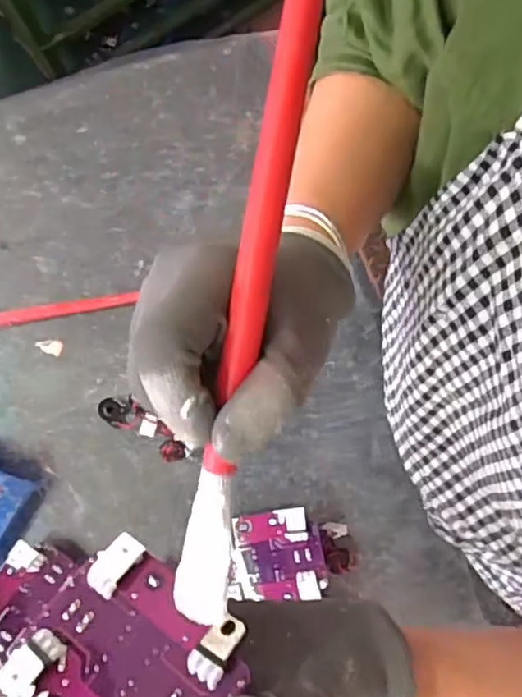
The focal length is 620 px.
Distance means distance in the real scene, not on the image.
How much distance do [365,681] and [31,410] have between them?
17.05 inches

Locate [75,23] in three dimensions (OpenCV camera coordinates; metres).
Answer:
(-0.320, -0.563, 1.079)

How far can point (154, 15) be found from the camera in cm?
117.1

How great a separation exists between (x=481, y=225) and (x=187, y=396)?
0.15 metres

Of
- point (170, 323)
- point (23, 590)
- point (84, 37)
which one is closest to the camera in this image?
point (170, 323)

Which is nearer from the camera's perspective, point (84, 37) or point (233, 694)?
point (233, 694)

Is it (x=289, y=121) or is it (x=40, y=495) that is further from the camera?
(x=40, y=495)

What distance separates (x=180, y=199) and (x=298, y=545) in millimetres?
366

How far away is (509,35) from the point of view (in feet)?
0.76

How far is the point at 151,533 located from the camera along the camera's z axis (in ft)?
1.91

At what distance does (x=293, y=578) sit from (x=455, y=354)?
0.31 meters

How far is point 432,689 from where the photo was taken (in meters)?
0.30

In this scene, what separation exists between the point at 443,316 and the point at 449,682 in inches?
7.03

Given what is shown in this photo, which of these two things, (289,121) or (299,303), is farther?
(299,303)

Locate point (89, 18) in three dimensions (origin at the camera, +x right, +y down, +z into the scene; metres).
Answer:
(-0.299, -0.575, 1.086)

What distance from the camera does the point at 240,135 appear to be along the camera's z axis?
2.188 feet

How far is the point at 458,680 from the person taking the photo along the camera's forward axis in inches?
12.09

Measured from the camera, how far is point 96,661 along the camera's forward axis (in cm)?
27.9

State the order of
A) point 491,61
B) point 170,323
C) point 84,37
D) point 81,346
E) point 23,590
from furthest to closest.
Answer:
point 84,37 > point 81,346 > point 23,590 > point 491,61 > point 170,323

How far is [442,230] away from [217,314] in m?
0.13

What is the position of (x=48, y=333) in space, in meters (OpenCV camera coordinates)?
(-0.212, -0.015, 0.624)

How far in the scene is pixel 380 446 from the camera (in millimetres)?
600

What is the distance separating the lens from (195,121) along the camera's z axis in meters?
0.67
